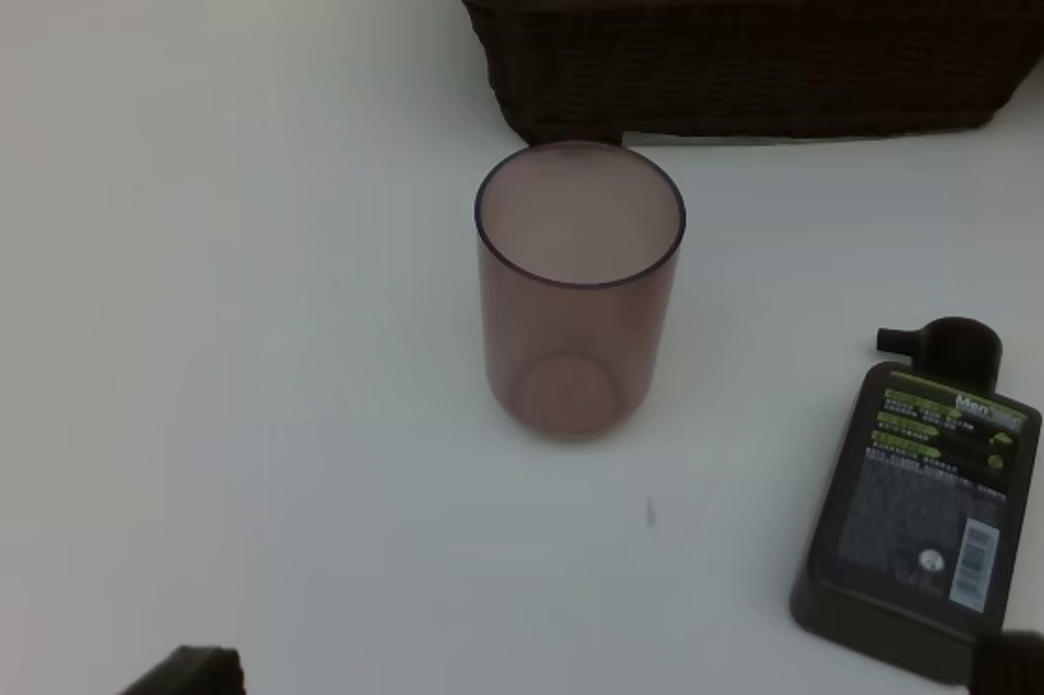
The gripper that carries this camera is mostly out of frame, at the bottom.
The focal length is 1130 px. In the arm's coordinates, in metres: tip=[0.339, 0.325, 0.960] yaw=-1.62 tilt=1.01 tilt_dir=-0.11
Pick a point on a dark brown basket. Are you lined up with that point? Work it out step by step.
Dark brown basket: pixel (810, 40)
Where the gripper would land, going straight down: below the picture
Error right in the picture ≈ 0.114 m
Error up in the picture ≈ 0.346 m
Picture right, in the arm's axes = (cos(yaw), sin(yaw)) = (cos(-1.62), sin(-1.62)) = (-0.049, -0.999)
Picture up, in the arm's axes = (-sin(yaw), cos(yaw)) = (0.999, -0.049)
Move = error right * picture right + error up * picture up = 0.114 * (-0.049, -0.999) + 0.346 * (0.999, -0.049) = (0.340, -0.131) m
Goal = tip + move = (0.339, 0.325) + (0.340, -0.131) = (0.679, 0.194) m
Distance to move = sqrt(0.340^2 + (-0.131)^2) = 0.364 m
Lined up (within 0.02 m)? 0.364 >= 0.02, so no
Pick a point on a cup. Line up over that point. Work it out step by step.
Cup: pixel (580, 221)
Where the gripper would land, going straight down: below the picture
Error right in the picture ≈ 0.017 m
Error up in the picture ≈ 0.242 m
Picture right, in the arm's axes = (cos(yaw), sin(yaw)) = (cos(-1.62), sin(-1.62)) = (-0.049, -0.999)
Picture up, in the arm's axes = (-sin(yaw), cos(yaw)) = (0.999, -0.049)
Move = error right * picture right + error up * picture up = 0.017 * (-0.049, -0.999) + 0.242 * (0.999, -0.049) = (0.241, -0.029) m
Goal = tip + move = (0.339, 0.325) + (0.241, -0.029) = (0.580, 0.296) m
Distance to move = sqrt(0.241^2 + (-0.029)^2) = 0.243 m
Lined up before moving (within 0.02 m)? 0.243 >= 0.02, so no
